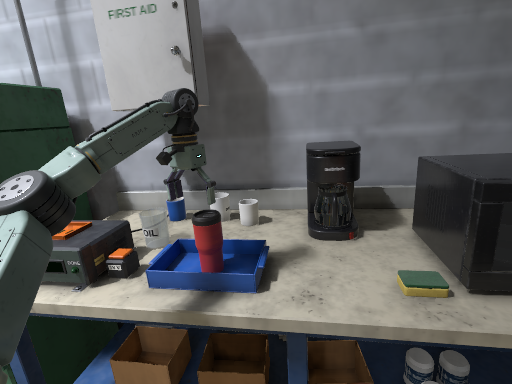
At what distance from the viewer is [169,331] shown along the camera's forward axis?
119.2 cm

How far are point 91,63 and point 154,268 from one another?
3.569 ft

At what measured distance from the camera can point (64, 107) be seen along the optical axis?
1.308 metres

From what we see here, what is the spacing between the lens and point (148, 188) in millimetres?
1431

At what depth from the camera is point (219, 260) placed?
79.2 centimetres

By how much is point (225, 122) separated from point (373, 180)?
2.341 ft

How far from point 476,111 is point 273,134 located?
2.639ft

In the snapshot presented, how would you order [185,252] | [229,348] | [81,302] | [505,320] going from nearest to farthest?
1. [505,320]
2. [81,302]
3. [185,252]
4. [229,348]

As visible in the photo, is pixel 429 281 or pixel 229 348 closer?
pixel 429 281

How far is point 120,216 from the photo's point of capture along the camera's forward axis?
137.1cm

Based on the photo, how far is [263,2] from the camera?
1110 millimetres

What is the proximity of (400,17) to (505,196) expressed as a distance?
0.820 metres

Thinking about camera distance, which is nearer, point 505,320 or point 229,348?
point 505,320

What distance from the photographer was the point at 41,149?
1.191 m

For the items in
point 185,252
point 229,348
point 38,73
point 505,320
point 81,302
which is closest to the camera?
point 505,320

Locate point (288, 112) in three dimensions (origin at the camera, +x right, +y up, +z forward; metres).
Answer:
(0.142, 0.347, 1.209)

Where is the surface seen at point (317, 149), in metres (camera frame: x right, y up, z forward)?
(0.199, 0.137, 0.895)

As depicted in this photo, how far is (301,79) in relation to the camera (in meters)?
1.164

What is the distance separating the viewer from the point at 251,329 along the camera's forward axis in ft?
2.267

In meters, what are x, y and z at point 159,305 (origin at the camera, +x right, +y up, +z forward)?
(-0.238, -0.280, 0.683)

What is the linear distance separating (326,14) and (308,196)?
717 mm

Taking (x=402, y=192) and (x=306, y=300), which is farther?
(x=402, y=192)

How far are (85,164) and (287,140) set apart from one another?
880mm
